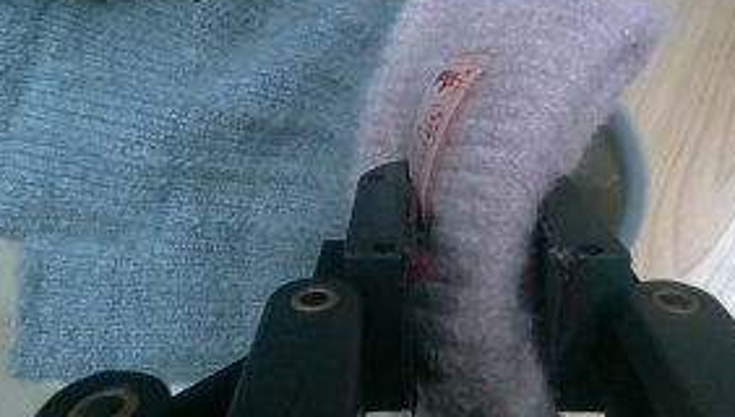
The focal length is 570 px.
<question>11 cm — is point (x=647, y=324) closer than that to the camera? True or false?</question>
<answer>true</answer>
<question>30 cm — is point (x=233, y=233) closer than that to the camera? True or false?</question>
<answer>true</answer>
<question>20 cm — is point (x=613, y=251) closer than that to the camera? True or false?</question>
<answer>true</answer>
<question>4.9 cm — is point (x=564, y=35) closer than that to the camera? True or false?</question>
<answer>false</answer>
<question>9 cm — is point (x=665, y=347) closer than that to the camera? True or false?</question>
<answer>true</answer>
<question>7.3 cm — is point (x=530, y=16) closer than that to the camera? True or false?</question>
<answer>false</answer>
